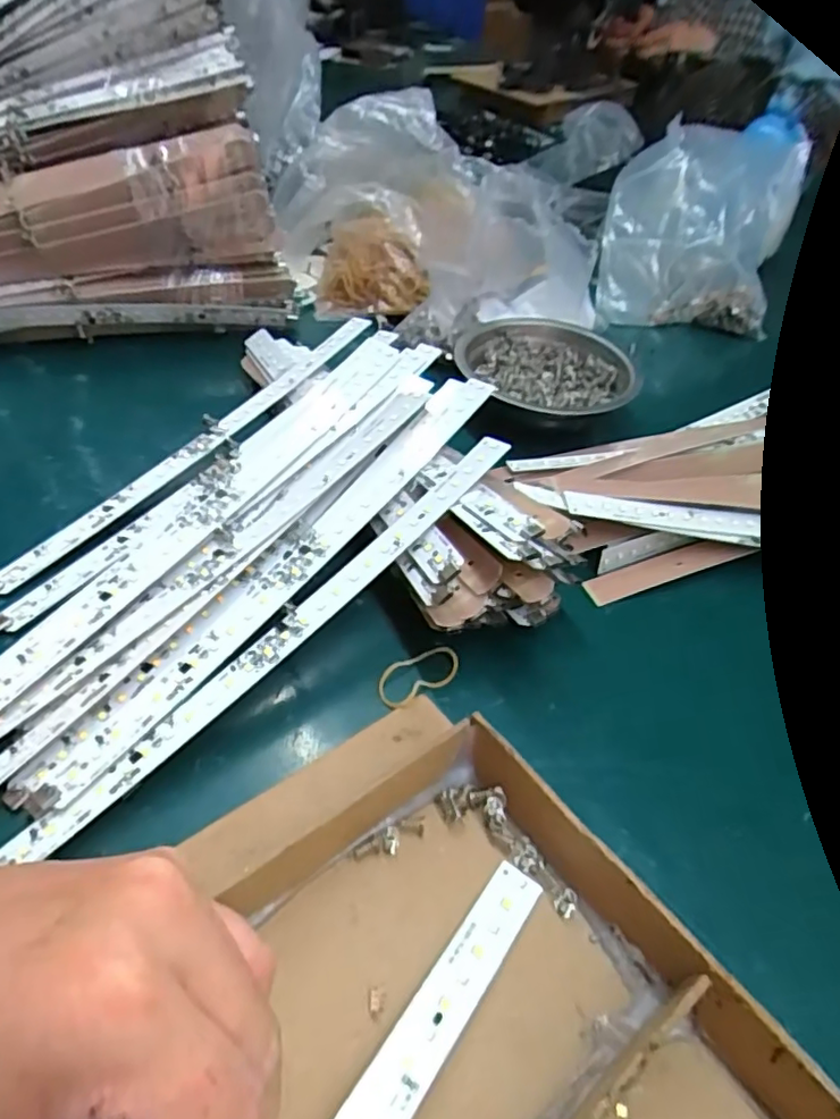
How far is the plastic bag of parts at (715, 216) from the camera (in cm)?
60.8
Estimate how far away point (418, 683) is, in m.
0.310
